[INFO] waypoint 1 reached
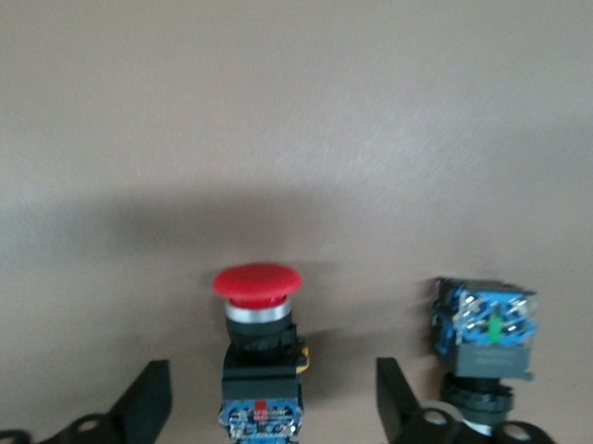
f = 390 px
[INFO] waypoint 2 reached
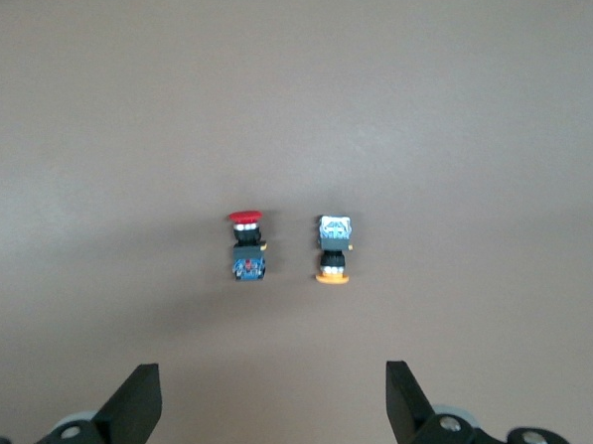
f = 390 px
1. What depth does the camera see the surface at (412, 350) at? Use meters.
0.477 m
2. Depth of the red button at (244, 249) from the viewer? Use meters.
0.438 m
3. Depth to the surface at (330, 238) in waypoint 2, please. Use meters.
0.436 m
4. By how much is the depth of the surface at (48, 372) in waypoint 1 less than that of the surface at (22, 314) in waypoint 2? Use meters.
0.286 m
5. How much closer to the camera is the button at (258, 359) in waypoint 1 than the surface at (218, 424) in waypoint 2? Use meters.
0.323 m
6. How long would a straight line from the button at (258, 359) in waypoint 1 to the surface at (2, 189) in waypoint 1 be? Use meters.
0.143 m
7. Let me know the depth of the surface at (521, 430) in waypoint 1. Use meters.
0.095 m
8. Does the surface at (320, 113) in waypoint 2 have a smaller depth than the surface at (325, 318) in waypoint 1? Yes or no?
no
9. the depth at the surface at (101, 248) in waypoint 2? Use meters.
0.465 m
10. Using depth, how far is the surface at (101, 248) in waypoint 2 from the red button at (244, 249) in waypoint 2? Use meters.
0.180 m
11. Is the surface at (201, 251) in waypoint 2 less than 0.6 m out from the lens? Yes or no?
yes
